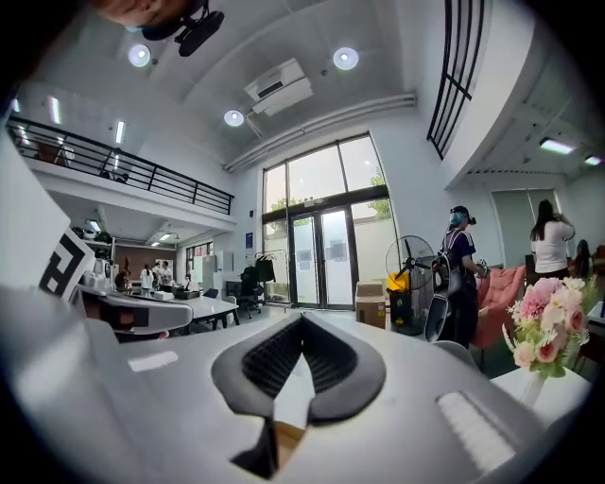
Depth of point (212, 192) from the viewer? (Unit: m) Digits only.

4.04

Depth of point (426, 285) from the viewer? (Unit: m) Digits only.

1.85

Depth of point (408, 230) from the viewer? (Unit: m) Digits only.

2.38

Depth of point (298, 178) from the viewer? (Unit: m) Digits only.

4.04

Depth of point (353, 177) from the viewer? (Unit: m) Digits only.

3.29

Depth of point (349, 180) from the viewer? (Unit: m) Digits only.

3.33

From where this photo was taken, how far away is point (384, 176)? (Unit: m) Digits only.

2.82

